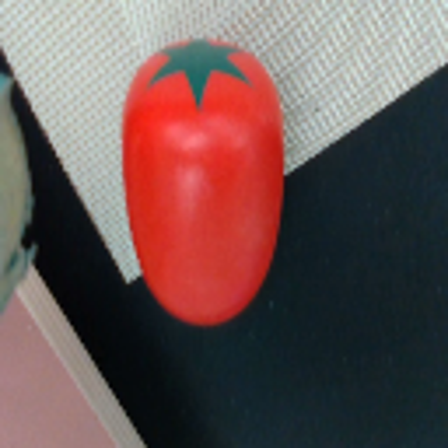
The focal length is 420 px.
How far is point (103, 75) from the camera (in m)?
0.14
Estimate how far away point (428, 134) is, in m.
0.15
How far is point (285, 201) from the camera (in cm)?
15.4
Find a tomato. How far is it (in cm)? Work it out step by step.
Pixel: (204, 127)
Edges: (127, 182), (281, 182)
Size in pixels = 281 - 127 = 154 px
True size: about 4.3 cm
Distance = focal length * true size / size in pixels = 420 * 4.3 / 154 = 11.7 cm
